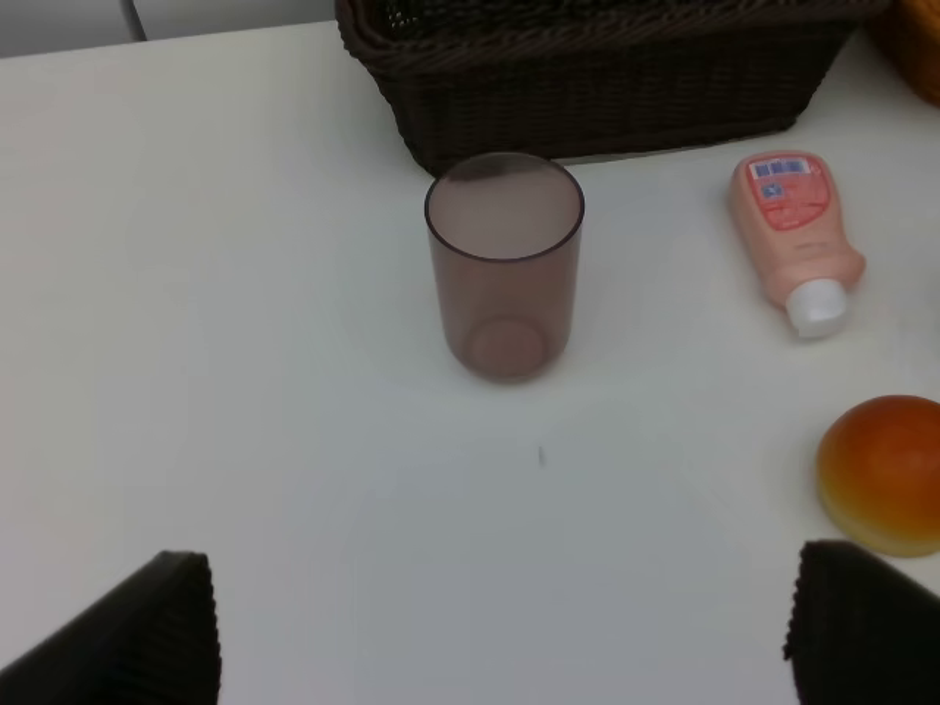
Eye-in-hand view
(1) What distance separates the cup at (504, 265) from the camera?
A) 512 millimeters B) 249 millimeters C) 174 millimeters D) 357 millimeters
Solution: D
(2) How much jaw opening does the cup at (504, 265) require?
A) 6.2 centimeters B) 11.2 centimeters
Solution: A
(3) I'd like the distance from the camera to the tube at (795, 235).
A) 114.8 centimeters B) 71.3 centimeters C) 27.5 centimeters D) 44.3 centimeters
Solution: D
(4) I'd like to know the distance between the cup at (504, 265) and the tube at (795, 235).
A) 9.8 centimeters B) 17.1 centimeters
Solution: B
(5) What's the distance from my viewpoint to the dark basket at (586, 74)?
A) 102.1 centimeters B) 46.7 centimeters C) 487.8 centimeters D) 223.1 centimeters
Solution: B
